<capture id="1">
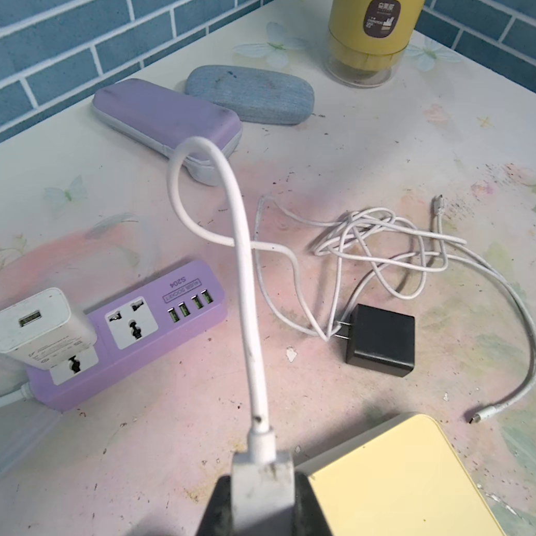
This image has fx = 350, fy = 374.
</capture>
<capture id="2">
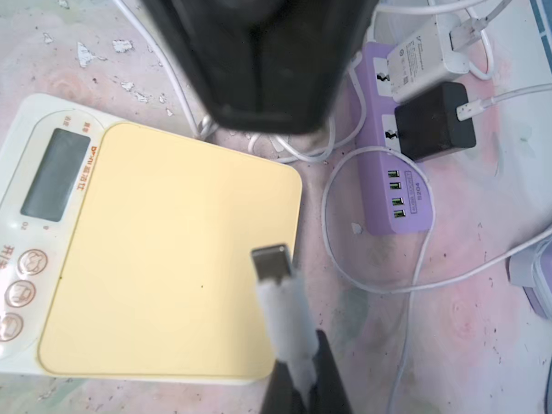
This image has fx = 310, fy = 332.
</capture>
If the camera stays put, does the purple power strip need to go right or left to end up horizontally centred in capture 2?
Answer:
left
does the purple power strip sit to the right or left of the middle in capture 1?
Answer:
left
